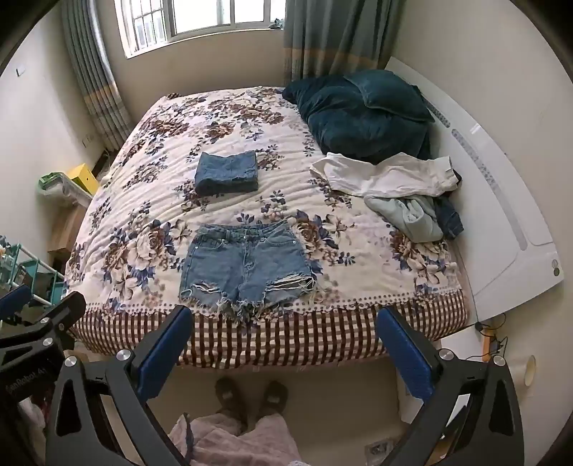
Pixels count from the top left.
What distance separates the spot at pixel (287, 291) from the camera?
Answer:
approximately 29 inches
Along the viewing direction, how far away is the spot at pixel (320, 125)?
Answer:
approximately 42 inches
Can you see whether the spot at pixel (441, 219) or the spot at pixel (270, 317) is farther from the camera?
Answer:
the spot at pixel (441, 219)
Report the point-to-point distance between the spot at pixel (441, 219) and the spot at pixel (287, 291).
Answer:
approximately 33 inches
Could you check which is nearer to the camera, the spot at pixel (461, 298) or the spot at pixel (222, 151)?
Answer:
the spot at pixel (461, 298)
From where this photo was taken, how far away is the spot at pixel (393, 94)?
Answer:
approximately 36 inches
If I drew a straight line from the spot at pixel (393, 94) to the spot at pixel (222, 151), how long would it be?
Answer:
approximately 40 inches
